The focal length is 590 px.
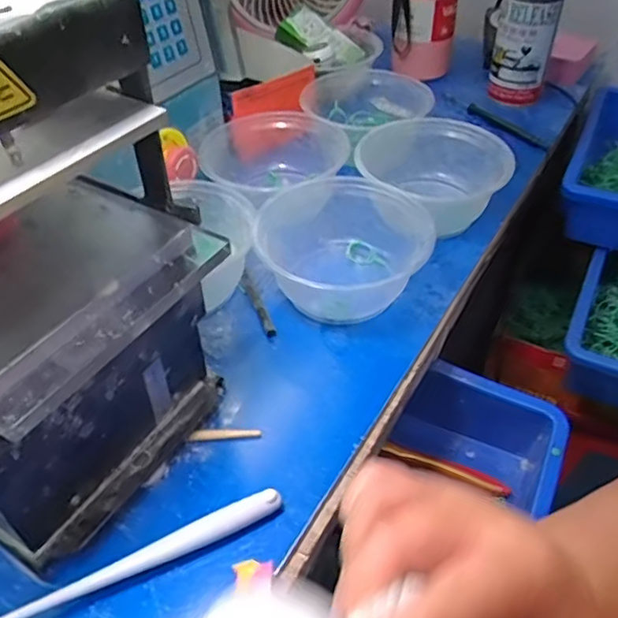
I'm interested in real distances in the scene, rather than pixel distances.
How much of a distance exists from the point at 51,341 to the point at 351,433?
20.7cm

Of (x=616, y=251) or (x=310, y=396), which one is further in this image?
(x=616, y=251)

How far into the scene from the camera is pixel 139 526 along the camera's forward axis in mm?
348

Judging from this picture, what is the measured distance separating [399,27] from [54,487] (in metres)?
0.67

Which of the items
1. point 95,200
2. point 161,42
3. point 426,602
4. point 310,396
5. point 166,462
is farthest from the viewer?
point 161,42

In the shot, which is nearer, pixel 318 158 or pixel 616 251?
pixel 318 158

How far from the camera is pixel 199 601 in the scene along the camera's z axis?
318mm

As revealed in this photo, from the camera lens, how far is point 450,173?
0.58 meters

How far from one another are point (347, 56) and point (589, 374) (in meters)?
0.46

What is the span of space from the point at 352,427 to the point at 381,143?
29.2 centimetres

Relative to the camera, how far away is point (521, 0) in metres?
0.64

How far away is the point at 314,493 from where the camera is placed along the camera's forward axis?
35.9 cm

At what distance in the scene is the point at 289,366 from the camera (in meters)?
0.44

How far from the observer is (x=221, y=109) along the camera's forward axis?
57.3 centimetres

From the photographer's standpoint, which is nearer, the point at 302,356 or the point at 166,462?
the point at 166,462

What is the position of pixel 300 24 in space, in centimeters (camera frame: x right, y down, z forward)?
(-1.0, -35.3, 73.7)

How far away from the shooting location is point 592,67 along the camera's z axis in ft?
2.54

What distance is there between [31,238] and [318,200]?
0.846ft

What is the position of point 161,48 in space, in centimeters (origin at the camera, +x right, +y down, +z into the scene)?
(-12.1, -21.3, 48.5)

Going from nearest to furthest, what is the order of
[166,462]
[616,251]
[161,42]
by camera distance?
[166,462] → [161,42] → [616,251]

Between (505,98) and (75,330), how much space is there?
24.46 inches

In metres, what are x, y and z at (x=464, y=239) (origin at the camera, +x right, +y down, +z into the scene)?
(0.138, -0.062, 0.528)

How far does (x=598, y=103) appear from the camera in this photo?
80.2cm
